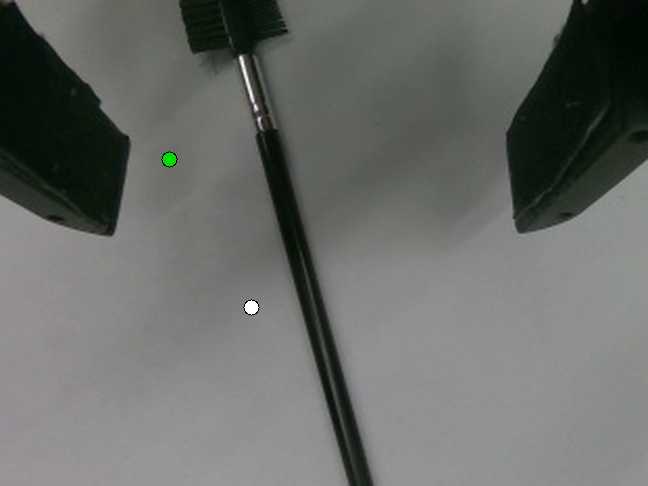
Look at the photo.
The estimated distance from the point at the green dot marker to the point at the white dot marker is 45 millimetres.
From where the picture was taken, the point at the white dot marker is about 119 millimetres away.
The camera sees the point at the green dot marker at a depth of 123 millimetres.
